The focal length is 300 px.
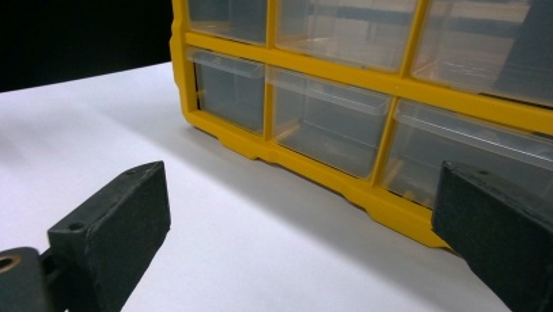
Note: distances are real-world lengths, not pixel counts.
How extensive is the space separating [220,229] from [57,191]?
0.528ft

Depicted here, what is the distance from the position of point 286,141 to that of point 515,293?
0.804 ft

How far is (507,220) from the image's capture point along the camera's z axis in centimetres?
7.0

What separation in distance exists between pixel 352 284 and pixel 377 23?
0.181 metres

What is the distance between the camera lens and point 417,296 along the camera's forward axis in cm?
19.3

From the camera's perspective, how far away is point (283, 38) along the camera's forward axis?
0.258 m

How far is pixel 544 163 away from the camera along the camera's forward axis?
166 mm

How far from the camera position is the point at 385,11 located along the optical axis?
0.200 m

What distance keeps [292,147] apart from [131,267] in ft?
0.777

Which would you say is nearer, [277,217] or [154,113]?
[277,217]

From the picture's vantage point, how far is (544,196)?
18.4 centimetres

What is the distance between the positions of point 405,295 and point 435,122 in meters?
0.115

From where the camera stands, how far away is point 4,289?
5.0 centimetres

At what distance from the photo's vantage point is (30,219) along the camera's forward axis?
0.236 m

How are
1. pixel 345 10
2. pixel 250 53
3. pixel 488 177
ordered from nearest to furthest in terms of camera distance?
1. pixel 488 177
2. pixel 345 10
3. pixel 250 53

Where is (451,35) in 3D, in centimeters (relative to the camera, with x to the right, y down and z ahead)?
(10.7, -7.4, 18.0)

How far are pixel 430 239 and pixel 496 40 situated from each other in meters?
0.142

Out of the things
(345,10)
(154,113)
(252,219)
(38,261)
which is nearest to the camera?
(38,261)

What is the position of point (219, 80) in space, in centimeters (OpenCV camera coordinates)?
(-6.5, -8.6, 33.5)

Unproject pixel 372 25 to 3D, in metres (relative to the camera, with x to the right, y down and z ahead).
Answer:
(0.068, -0.093, 0.208)

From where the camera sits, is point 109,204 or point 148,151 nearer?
point 109,204

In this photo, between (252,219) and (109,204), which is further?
(252,219)

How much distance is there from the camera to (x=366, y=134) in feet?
0.799
